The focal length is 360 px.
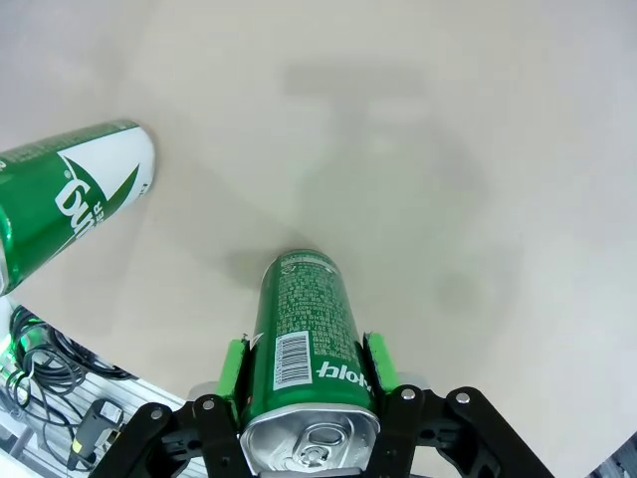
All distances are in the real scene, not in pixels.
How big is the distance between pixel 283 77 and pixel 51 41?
172mm

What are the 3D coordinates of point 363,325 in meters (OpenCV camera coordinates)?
(0.033, 0.057, 0.253)

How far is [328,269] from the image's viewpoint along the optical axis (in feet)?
0.64

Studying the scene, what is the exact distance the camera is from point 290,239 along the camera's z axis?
226 millimetres

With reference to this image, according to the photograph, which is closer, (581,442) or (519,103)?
(519,103)

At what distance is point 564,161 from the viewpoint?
206mm

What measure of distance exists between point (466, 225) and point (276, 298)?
13.7cm

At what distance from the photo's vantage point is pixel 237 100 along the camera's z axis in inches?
7.56

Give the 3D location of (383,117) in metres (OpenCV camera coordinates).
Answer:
(0.038, -0.075, 0.197)

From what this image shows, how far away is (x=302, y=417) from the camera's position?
4.03 inches

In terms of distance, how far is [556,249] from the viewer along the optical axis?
0.23 meters

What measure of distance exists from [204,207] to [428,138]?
0.14 meters

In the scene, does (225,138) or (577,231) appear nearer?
(225,138)

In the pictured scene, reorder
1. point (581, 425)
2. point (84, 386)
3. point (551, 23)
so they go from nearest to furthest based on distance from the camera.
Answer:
1. point (551, 23)
2. point (581, 425)
3. point (84, 386)

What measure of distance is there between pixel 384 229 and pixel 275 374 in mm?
134

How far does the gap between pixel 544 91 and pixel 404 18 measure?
10.5 cm

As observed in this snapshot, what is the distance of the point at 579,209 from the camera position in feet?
0.72

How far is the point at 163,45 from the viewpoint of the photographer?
17.7cm

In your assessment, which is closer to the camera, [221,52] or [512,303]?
[221,52]

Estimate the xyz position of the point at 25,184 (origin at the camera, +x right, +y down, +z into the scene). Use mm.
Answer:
(-105, -22, 96)

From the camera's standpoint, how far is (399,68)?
18.6 centimetres

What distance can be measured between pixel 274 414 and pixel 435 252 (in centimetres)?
16.6

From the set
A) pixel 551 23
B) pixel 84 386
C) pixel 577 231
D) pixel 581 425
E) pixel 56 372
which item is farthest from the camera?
pixel 84 386
